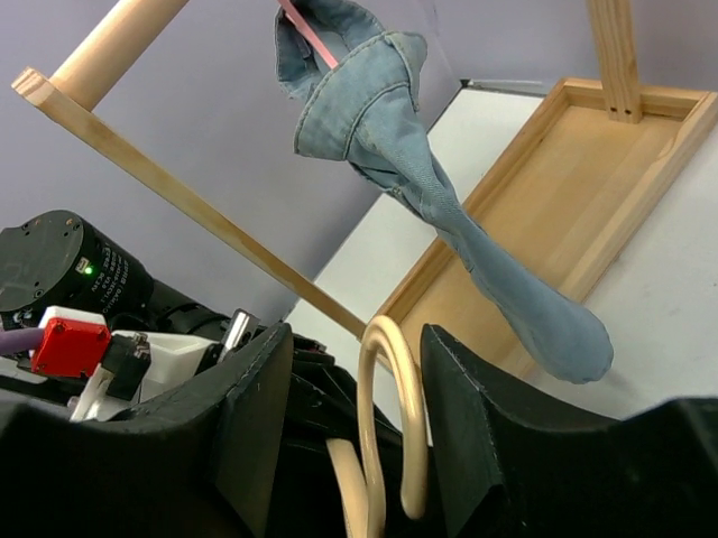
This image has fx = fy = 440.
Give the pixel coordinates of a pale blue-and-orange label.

I don't see the pale blue-and-orange label anywhere in the frame.

Need depth of the point at (26, 24) from the camera. Answer in m.

Looks like 0.560 m.

Locate the hook and estimate the distance from the camera (m).

(413, 437), 0.118 m

